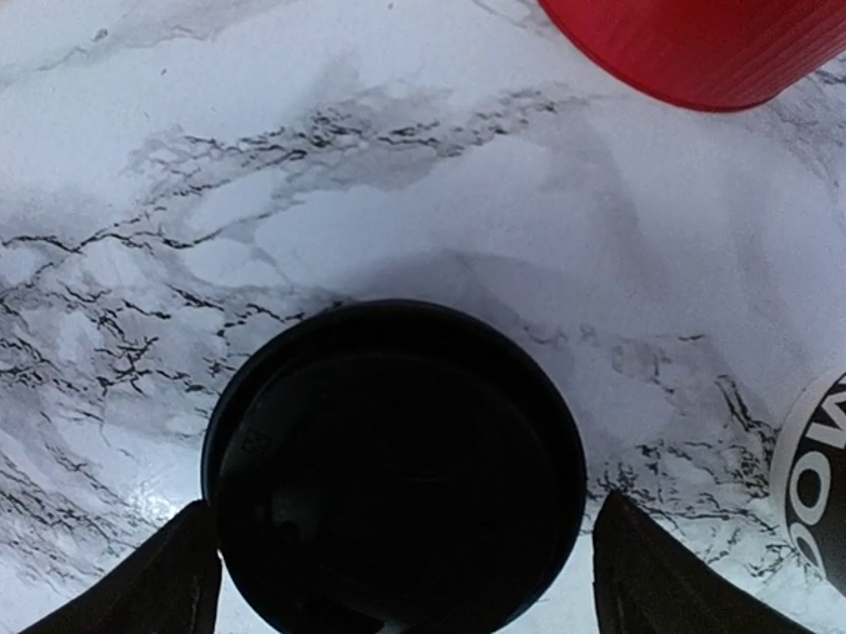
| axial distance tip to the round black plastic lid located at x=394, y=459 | 0.6 cm |
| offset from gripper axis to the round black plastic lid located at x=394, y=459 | 0.2 cm left, 1.5 cm up |
